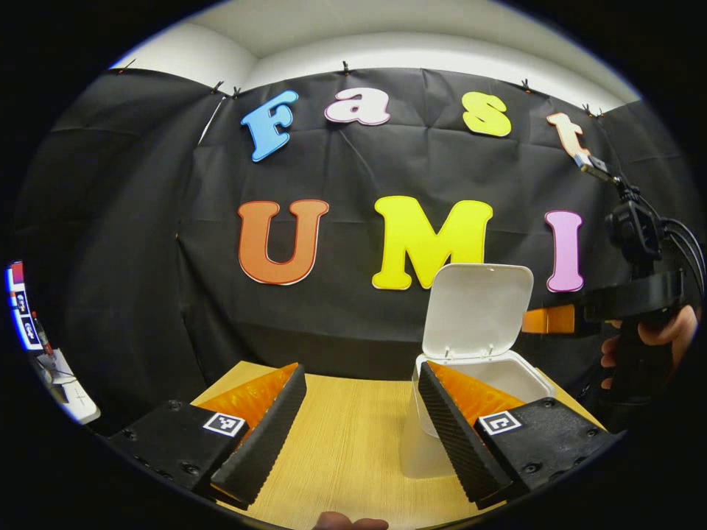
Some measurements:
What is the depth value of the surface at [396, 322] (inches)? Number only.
26.1

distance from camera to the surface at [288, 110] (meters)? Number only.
0.627

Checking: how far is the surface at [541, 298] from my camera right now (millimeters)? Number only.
555

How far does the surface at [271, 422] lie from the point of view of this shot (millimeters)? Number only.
75

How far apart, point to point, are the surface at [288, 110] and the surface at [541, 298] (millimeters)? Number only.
1097

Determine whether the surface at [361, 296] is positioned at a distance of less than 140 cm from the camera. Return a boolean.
true

